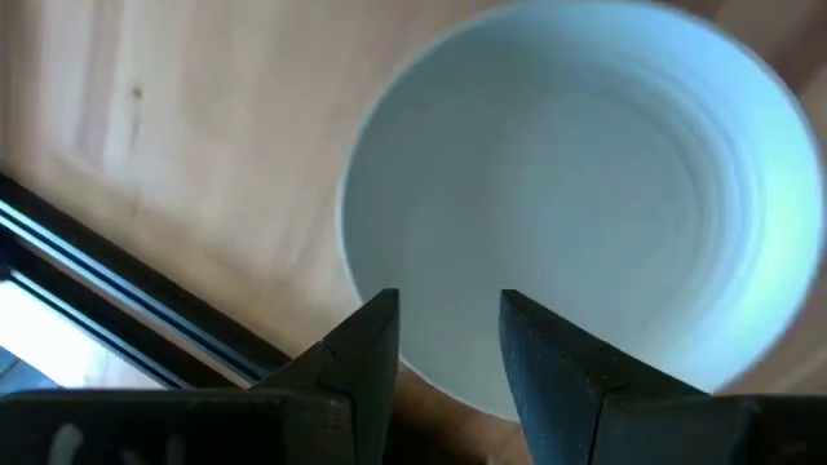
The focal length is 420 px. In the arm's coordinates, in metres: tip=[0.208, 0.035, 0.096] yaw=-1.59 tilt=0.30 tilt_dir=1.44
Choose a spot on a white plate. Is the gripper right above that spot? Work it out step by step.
White plate: at (583, 194)
Spot straight below the gripper: (501, 209)
Offset right in the picture ≈ 0.037 m
Offset up in the picture ≈ 0.010 m
Picture right, in the arm's axes = (cos(yaw), sin(yaw)) = (cos(-1.59), sin(-1.59)) = (-0.019, -1.000)
Picture up, in the arm's axes = (-sin(yaw), cos(yaw)) = (1.000, -0.019)
Move = offset right · picture right + offset up · picture up = 0.037 · (-0.019, -1.000) + 0.010 · (1.000, -0.019) = (0.009, -0.037) m
Goal = tip + move = (0.208, 0.035) + (0.009, -0.037) = (0.217, -0.002) m
Length of the move = √(0.009² + (-0.037)²) = 0.038 m
Lined up (within 0.02 m)? 0.038 ≥ 0.02, so no
